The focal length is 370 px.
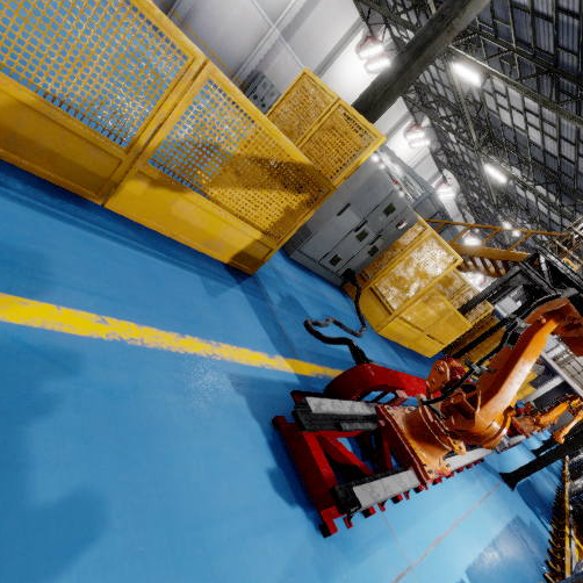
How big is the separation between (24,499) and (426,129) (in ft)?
110

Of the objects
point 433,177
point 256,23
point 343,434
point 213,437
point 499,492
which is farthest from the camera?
point 433,177

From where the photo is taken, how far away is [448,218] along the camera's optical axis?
2210cm

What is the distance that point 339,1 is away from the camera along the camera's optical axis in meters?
20.6

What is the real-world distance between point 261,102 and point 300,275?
60.9ft

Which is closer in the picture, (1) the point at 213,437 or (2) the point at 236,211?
(1) the point at 213,437

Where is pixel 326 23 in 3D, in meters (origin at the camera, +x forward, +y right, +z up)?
(21.08, 1.92, 14.39)

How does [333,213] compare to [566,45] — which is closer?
[333,213]

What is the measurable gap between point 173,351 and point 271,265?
10.7 ft

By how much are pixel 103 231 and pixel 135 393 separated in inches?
61.3

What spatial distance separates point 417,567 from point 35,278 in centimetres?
356

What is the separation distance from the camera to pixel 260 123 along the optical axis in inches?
137

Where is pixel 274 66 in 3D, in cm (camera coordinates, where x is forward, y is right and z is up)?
(2146, -93, 1236)

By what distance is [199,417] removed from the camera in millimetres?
2357

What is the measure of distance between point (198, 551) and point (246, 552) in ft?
1.03

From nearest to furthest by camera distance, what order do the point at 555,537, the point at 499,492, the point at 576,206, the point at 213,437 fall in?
the point at 213,437, the point at 499,492, the point at 555,537, the point at 576,206

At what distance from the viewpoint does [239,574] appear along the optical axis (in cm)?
178

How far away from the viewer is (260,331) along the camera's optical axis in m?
3.89

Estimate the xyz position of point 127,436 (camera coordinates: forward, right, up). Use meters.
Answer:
(1.89, -0.85, -0.76)

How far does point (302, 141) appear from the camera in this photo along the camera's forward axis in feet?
16.4

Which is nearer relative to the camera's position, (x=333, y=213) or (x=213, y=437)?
(x=213, y=437)

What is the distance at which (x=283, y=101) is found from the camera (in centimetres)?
551

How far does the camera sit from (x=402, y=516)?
334cm
